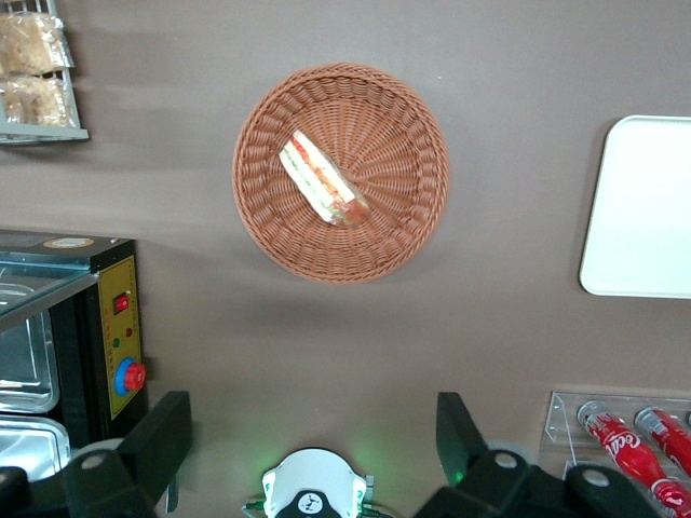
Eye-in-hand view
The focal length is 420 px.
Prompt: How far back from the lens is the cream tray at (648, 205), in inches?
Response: Around 24.3 in

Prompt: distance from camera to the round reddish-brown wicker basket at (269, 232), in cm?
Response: Around 60.6 cm

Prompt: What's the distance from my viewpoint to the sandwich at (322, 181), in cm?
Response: Around 51.9 cm

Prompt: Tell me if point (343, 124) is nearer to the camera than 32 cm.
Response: No

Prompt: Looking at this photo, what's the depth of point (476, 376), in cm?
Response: Around 70.4 cm

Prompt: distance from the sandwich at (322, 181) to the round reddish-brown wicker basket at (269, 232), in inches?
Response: Around 5.2 in

